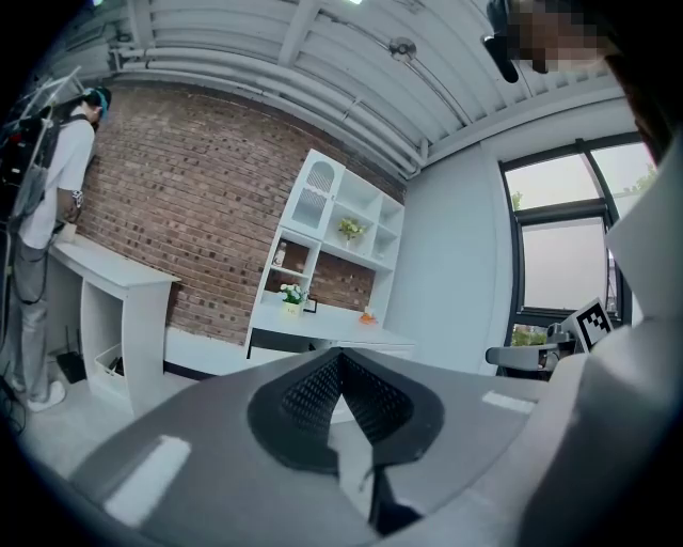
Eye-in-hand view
* **depth reading for the spot at column 227, row 236:** 1044 millimetres
* **the spot at column 242, row 219 z distance from camera:** 1095 millimetres
* **depth difference (the spot at column 457, row 165 farther than the spot at column 273, row 230):** 193 millimetres
* **deeper of the spot at column 445, row 161 and the spot at column 223, row 223:** the spot at column 445, row 161
* **the spot at column 366, row 418 observed depth:** 69 millimetres
